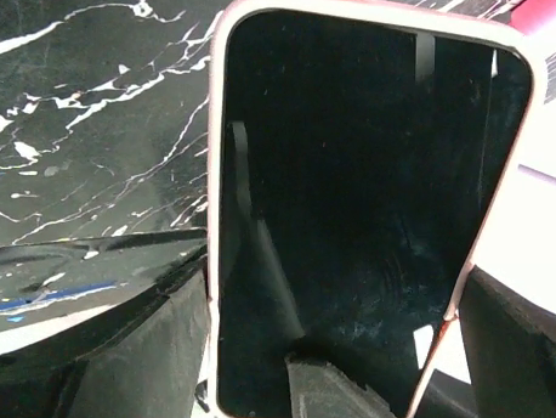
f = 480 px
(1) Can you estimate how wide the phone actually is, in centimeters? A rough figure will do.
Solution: Somewhere near 7 cm.
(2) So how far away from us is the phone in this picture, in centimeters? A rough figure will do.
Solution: Its depth is about 11 cm.
